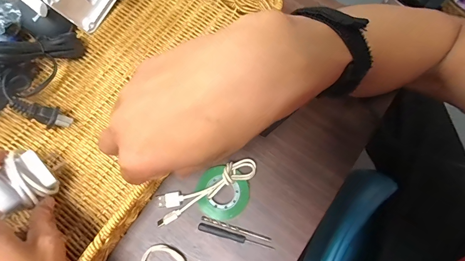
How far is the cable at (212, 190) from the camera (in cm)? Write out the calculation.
Edges: (157, 221), (256, 167)
True size across the view: about 11.4 cm
Apparent size = sqrt((256 - 157)^2 + (221 - 167)^2) = 113 px
Focal length: about 290 px
Distance = focal length * true size / apparent size = 290 * 11.4 / 113 = 29.3 cm
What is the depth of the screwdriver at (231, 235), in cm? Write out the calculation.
Edges: (198, 224), (274, 248)
True size across the view: about 8.0 cm
Apparent size = sqrt((274 - 198)^2 + (248 - 224)^2) = 80 px
Distance = focal length * true size / apparent size = 290 * 8.0 / 80 = 29.0 cm
